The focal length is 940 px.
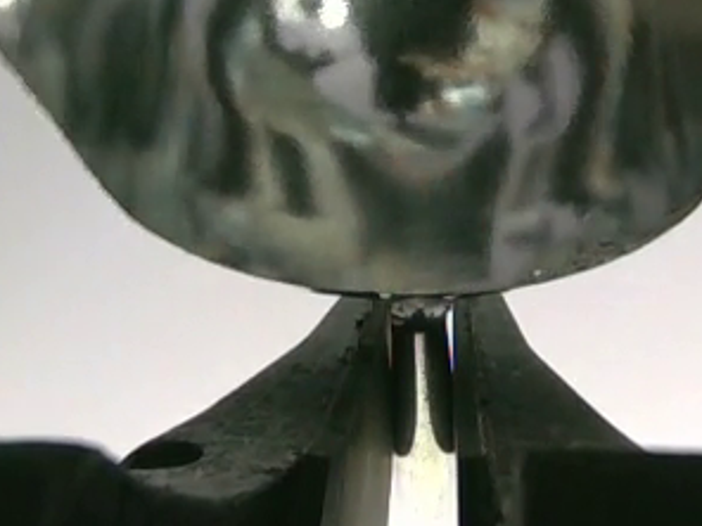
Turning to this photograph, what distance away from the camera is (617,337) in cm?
52.7

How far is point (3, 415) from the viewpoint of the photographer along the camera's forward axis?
1.387 ft

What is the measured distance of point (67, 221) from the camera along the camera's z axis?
428 millimetres

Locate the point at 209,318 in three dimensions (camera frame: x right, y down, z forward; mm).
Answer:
(-64, 25, 449)

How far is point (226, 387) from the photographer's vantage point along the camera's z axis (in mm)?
453

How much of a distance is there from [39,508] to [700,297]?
0.558 m

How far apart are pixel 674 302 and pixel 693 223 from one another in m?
0.049

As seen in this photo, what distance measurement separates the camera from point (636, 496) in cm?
3.4

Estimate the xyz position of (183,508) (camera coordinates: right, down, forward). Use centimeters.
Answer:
(-0.7, 1.0, 4.1)

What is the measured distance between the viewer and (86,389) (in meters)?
0.433

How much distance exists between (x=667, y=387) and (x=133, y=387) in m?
0.300

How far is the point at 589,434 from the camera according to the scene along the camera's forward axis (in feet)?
0.268

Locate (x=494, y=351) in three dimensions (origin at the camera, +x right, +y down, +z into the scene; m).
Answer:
(0.016, 0.010, 0.105)

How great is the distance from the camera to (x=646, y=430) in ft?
1.752

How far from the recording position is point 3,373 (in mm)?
422
